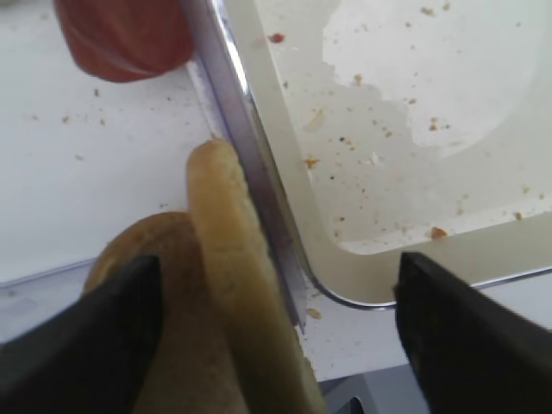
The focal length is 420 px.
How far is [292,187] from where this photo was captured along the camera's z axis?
174 mm

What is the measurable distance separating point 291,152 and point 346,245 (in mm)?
49

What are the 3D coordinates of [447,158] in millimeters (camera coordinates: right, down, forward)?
(68, -12, 170)

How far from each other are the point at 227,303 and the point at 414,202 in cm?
11.4

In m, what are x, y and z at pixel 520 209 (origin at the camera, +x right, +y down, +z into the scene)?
(0.101, 0.009, 0.177)

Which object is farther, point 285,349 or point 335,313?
point 335,313

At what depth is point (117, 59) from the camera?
113 mm

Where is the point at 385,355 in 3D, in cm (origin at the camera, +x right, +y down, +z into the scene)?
(5.4, 8.5, 21.4)

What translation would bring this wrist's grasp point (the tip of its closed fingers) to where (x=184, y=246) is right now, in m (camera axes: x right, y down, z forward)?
(-0.029, -0.010, 0.007)

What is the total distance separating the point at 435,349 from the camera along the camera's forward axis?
0.096 m

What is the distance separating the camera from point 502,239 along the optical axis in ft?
0.573

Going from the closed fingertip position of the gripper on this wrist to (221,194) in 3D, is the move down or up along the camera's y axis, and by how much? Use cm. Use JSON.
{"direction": "up", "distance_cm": 2.6}

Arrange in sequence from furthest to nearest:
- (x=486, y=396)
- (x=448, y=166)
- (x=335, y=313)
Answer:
1. (x=335, y=313)
2. (x=448, y=166)
3. (x=486, y=396)

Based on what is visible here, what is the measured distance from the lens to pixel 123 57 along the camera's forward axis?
0.111m

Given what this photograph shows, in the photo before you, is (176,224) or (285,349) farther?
(176,224)

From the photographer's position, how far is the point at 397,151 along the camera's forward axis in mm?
169

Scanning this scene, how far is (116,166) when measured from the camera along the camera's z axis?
0.579 feet

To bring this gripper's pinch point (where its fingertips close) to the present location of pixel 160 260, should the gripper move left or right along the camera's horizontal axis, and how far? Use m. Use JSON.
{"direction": "left", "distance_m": 0.034}

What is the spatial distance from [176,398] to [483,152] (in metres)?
0.140

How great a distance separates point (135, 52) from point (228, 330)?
7.4 cm

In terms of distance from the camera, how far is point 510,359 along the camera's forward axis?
0.220 feet

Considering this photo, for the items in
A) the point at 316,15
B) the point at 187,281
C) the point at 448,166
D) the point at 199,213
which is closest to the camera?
the point at 199,213

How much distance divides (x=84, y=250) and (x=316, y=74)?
0.421 feet

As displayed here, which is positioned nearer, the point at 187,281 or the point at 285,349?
the point at 285,349

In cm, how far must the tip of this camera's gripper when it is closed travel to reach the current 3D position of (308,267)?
5.4

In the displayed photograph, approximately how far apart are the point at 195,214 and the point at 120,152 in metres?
0.088

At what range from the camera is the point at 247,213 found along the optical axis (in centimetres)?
9.6
